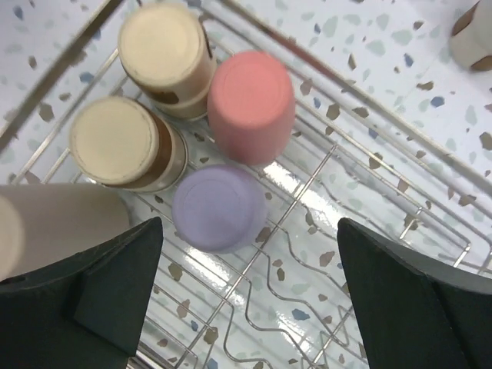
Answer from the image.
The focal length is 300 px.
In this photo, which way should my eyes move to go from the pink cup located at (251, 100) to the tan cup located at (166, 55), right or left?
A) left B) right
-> A) left
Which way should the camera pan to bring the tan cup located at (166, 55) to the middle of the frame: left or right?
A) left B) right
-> A) left
